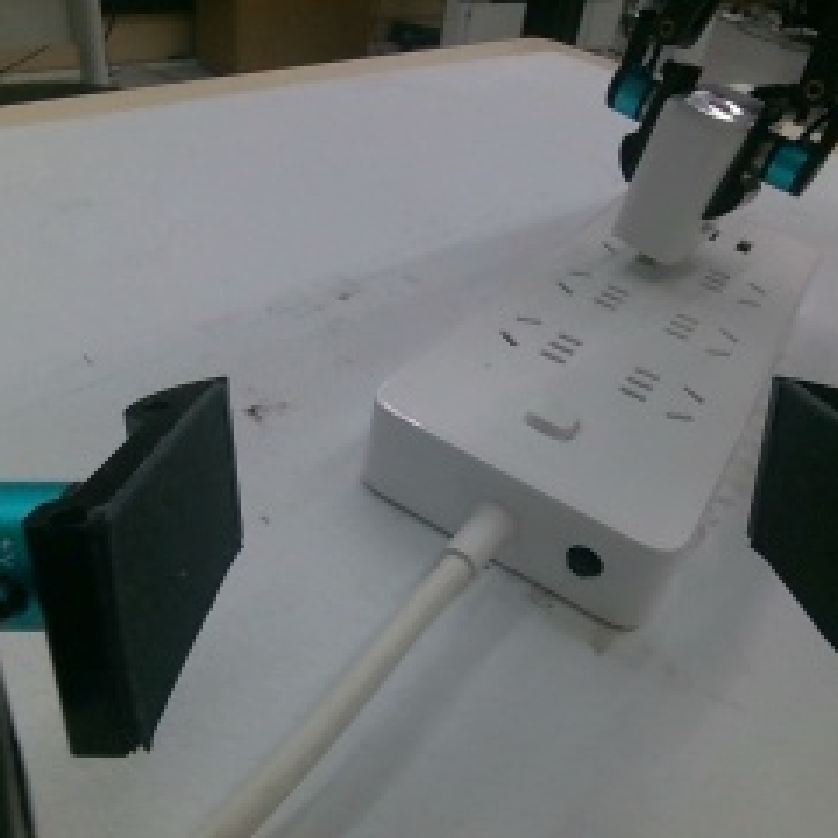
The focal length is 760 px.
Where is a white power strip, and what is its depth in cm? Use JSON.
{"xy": [570, 410], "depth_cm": 20.0}
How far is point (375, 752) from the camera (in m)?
0.155
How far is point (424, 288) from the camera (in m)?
0.303
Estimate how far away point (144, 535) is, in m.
0.075
